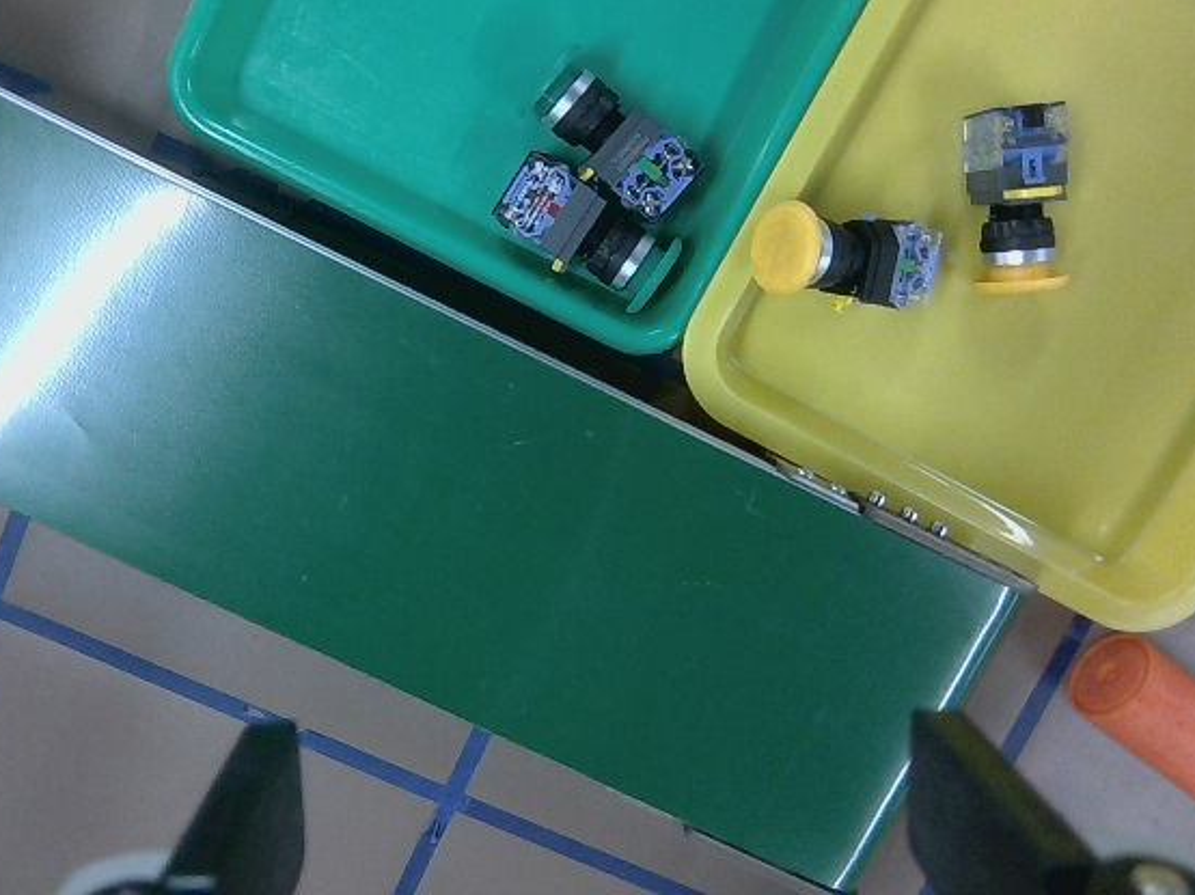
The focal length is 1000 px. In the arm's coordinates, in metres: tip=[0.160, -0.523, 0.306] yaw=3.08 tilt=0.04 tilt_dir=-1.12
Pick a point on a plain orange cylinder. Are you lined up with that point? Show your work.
Plain orange cylinder: pixel (1131, 689)
Spot straight below the gripper: (567, 475)
Gap right in the picture ≈ 0.253 m
Gap up in the picture ≈ -0.112 m
Picture right, in the arm's axes = (cos(yaw), sin(yaw)) = (cos(3.08), sin(3.08)) = (-0.998, 0.062)
Picture up, in the arm's axes = (-sin(yaw), cos(yaw)) = (-0.062, -0.998)
Move = gap right × picture right + gap up × picture up = 0.253 × (-0.998, 0.062) + (-0.112) × (-0.062, -0.998) = (-0.246, 0.127) m
Target = tip + move = (0.160, -0.523) + (-0.246, 0.127) = (-0.086, -0.396) m
Length of the move = √((-0.246)² + 0.127²) = 0.277 m
Lined up (within 0.02 m)? 0.277 ≥ 0.02, so no
